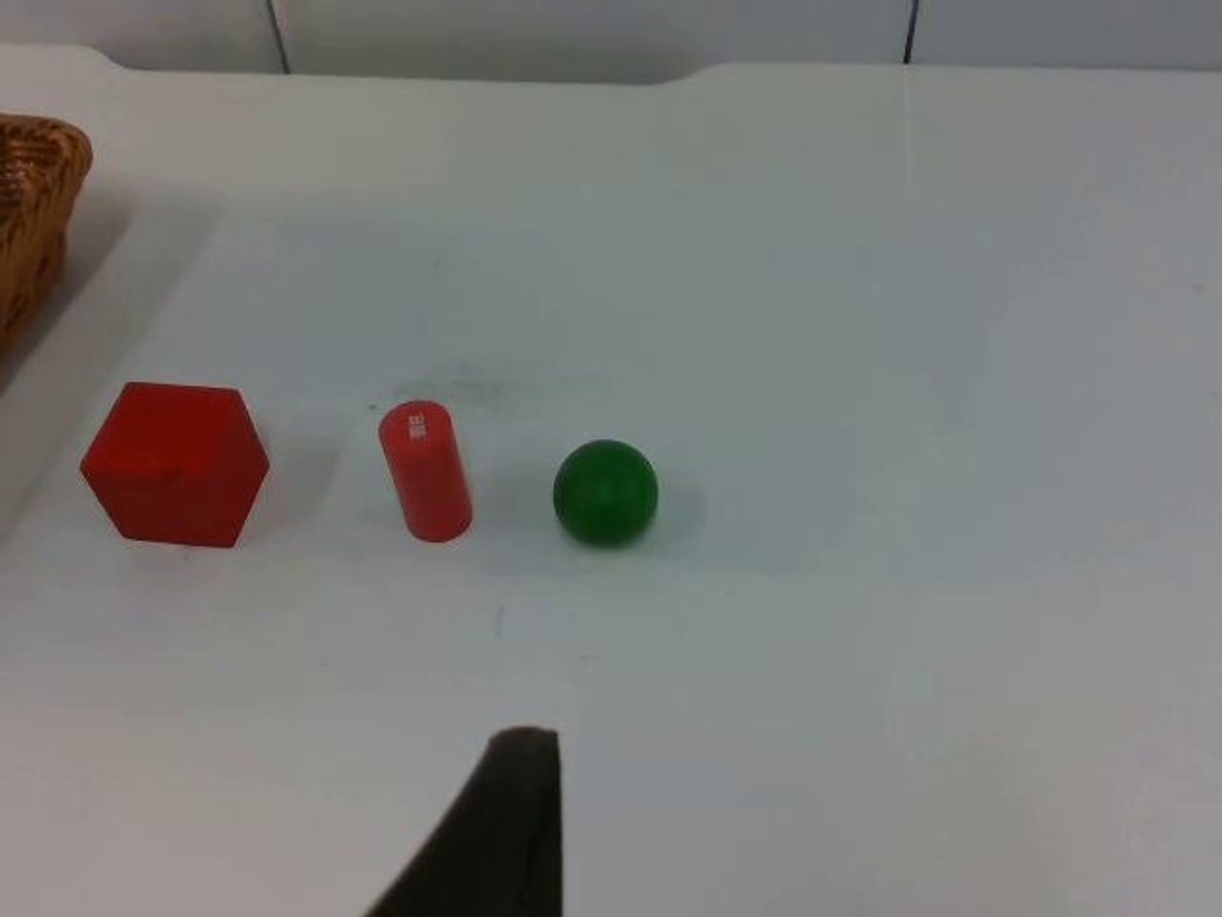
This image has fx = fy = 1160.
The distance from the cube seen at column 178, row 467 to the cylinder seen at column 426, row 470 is 10cm.
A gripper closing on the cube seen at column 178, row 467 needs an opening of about 7cm.
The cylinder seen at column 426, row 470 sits 46cm from the camera.
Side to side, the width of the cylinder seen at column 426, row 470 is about 3cm.
